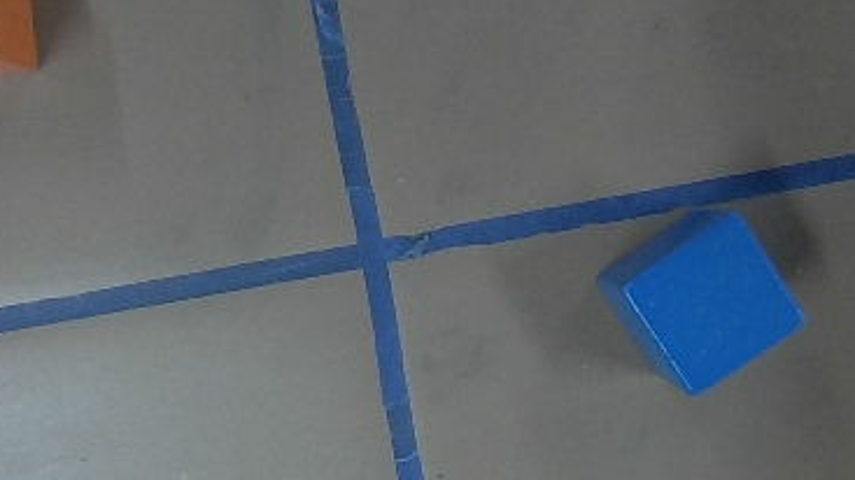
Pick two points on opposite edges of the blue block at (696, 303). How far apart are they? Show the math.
Actual size ≈ 5.3 cm
Endpoints: (640, 341), (768, 256)
Size in the image = sqrt((768 - 640)^2 + (341 - 256)^2) = 154 px
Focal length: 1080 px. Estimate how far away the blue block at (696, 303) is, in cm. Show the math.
Distance from the camera = focal length * actual size / size in the image = 1080 * 5.3 / 154 = 37.2 cm
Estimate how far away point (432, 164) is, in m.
0.424
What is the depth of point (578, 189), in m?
0.426
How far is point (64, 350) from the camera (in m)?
0.432
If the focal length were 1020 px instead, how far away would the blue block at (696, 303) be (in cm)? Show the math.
Distance from the camera = focal length * actual size / size in the image = 1020 * 5.3 / 154 = 35.1 cm
